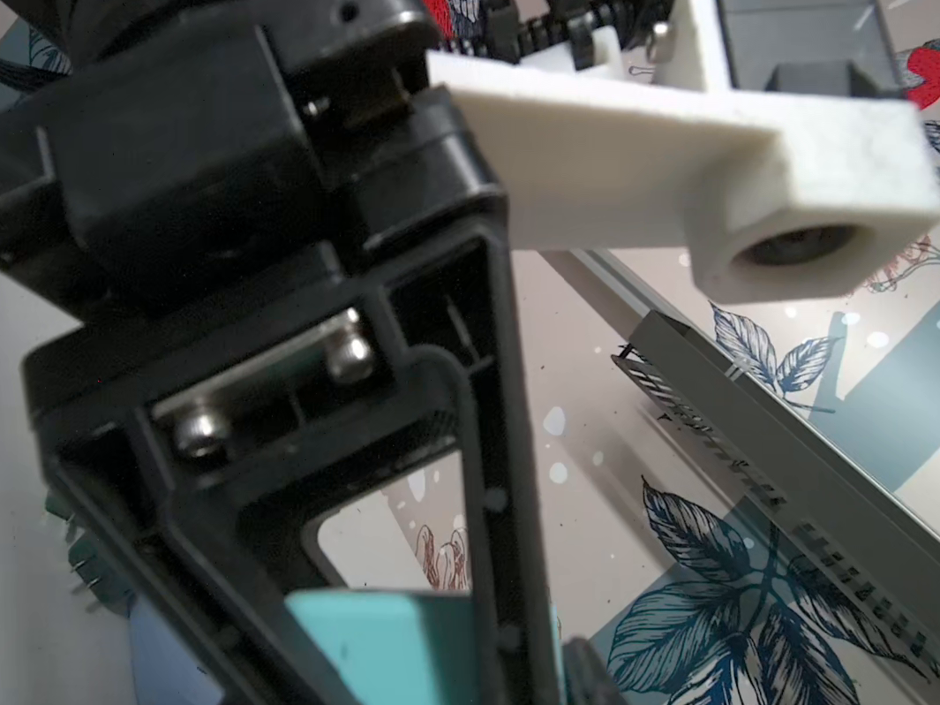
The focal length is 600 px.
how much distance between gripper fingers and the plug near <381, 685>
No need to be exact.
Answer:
2 centimetres
